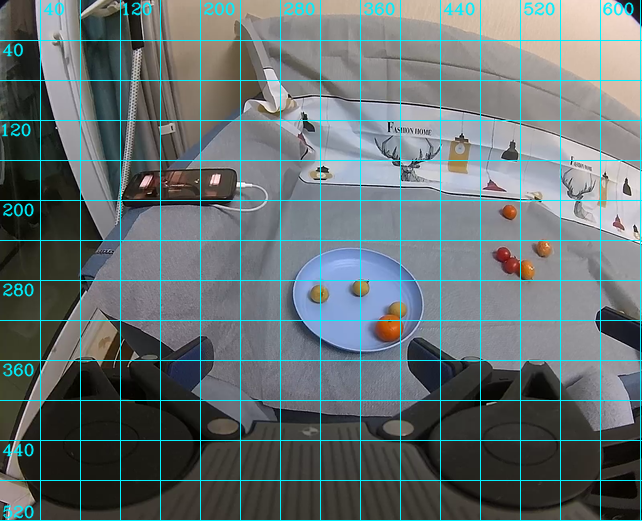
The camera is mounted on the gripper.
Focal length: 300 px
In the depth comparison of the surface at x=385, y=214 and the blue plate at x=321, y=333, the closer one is the blue plate at x=321, y=333.
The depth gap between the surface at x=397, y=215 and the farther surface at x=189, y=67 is 19.7 cm.
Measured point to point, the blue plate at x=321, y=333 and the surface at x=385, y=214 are 33.5 cm apart.
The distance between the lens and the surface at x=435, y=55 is 58.6 cm.
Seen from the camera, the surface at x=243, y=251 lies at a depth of 41.1 cm.
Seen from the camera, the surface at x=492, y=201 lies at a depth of 67.3 cm.
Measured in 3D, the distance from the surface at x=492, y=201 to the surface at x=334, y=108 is 48.4 cm.
